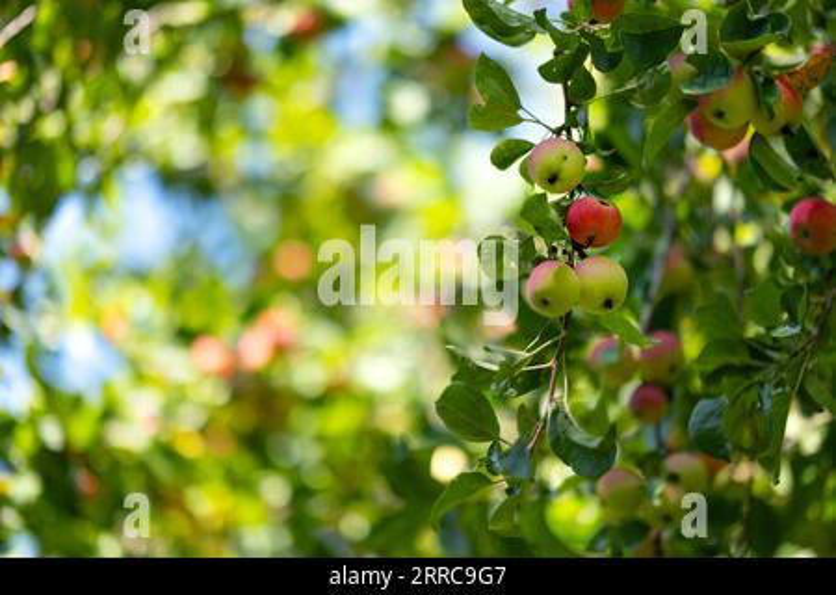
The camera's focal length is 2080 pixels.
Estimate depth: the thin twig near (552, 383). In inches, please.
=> About 68.7 inches.
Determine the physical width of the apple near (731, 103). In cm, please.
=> About 4.9 centimeters.
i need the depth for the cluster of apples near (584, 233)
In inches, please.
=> About 67.2 inches.
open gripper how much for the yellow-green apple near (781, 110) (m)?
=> About 0.047 meters.
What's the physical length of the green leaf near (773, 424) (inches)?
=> About 3.1 inches.
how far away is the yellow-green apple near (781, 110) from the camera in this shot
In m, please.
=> About 1.844 meters.
